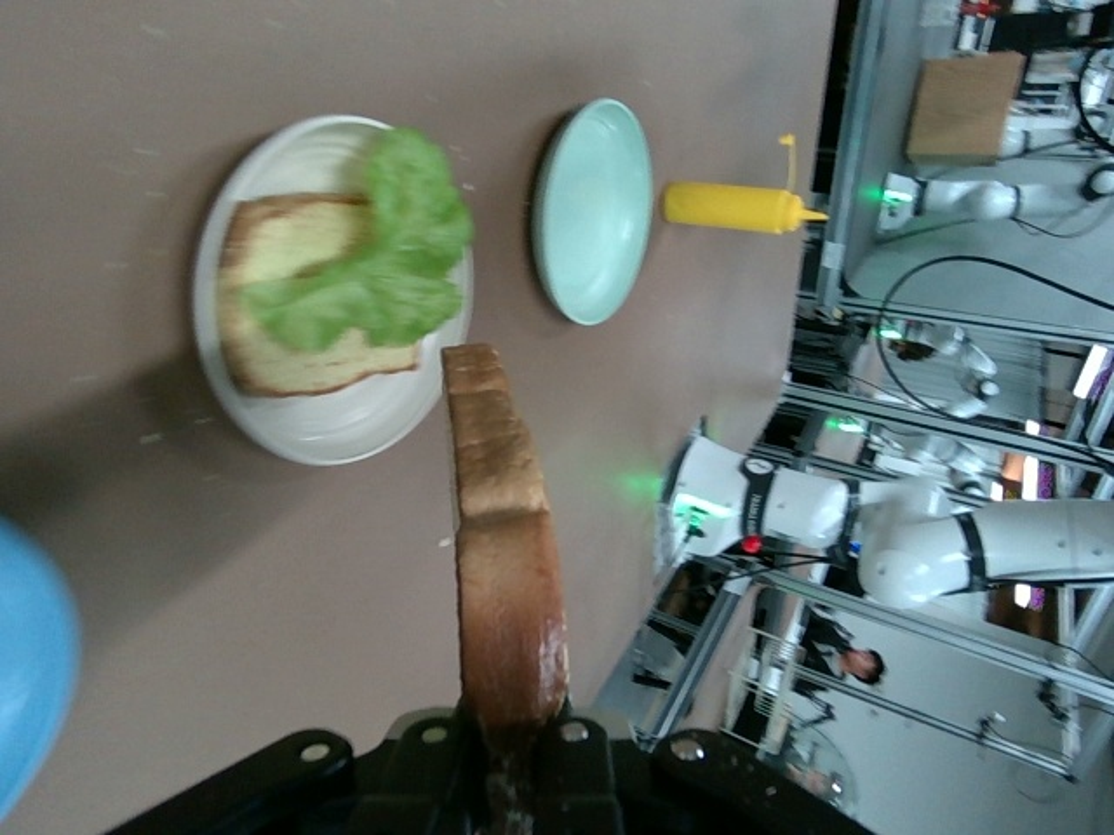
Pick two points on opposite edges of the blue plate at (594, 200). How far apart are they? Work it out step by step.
Physical span ≈ 19.7 cm
Edges: (577, 321), (608, 99)
Span in the image = √((608 - 577)² + (321 - 99)²) = 224 px
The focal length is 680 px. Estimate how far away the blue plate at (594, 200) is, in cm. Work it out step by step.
Distance from the camera = focal length · physical span / span in the image = 680 · 19.7 / 224 = 59.8 cm
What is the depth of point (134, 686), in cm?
35.7
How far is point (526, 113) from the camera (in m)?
0.530
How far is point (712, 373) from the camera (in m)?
1.147
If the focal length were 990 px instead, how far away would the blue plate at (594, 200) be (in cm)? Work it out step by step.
Distance from the camera = focal length · physical span / span in the image = 990 · 19.7 / 224 = 87.1 cm
